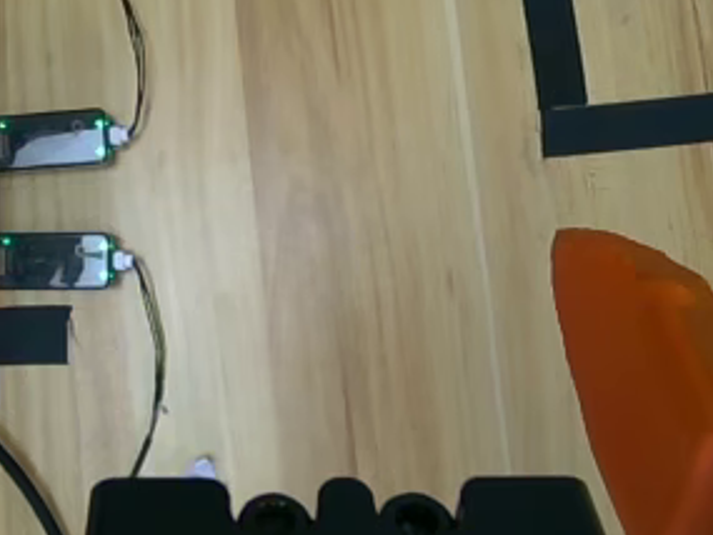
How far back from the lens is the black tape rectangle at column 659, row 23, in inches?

16.2 inches

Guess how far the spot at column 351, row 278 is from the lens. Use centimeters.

40.7 centimeters

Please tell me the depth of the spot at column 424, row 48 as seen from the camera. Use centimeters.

41.0 centimeters

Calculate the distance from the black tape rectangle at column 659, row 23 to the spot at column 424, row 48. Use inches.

3.8 inches

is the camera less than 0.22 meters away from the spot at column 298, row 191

no

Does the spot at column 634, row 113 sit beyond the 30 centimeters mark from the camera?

yes

